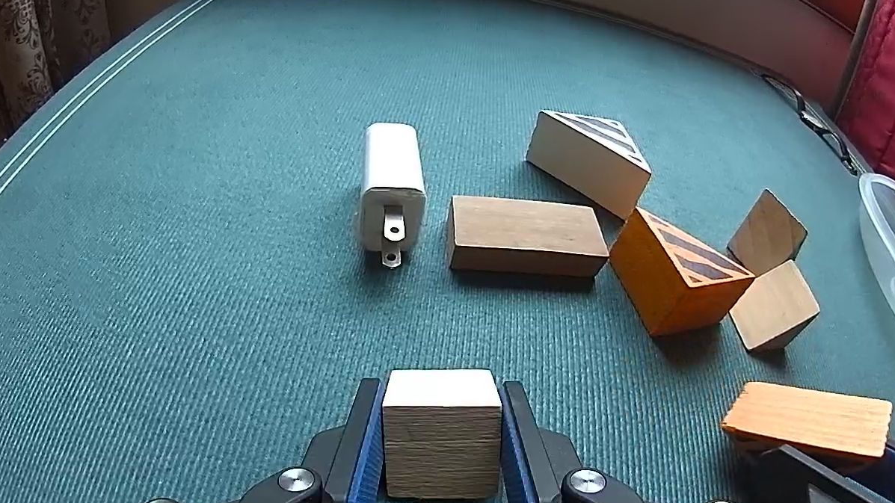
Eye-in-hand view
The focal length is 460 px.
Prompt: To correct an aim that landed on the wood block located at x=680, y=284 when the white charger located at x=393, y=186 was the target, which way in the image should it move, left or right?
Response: left

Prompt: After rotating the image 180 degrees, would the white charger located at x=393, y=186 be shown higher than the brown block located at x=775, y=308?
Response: no

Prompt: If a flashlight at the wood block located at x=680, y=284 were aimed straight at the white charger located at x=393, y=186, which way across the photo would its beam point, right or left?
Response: left

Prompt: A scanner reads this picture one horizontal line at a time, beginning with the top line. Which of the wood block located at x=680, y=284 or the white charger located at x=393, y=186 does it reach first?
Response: the white charger

